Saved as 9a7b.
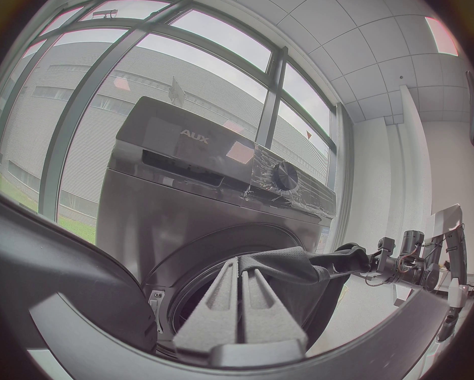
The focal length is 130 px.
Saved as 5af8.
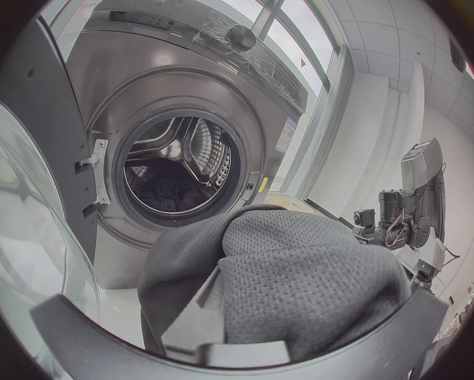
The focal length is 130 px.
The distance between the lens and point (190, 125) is 47.4 cm.
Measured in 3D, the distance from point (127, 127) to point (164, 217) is 25.6 cm.
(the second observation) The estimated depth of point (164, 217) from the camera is 34.4 cm.
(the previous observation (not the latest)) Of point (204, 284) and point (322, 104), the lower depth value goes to point (204, 284).
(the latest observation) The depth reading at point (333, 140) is 183.4 cm.
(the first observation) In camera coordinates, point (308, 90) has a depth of 149.3 cm.
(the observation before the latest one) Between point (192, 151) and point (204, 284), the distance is 22.4 cm.
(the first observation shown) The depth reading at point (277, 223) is 26.1 cm.
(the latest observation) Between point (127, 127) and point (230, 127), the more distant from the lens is point (230, 127).
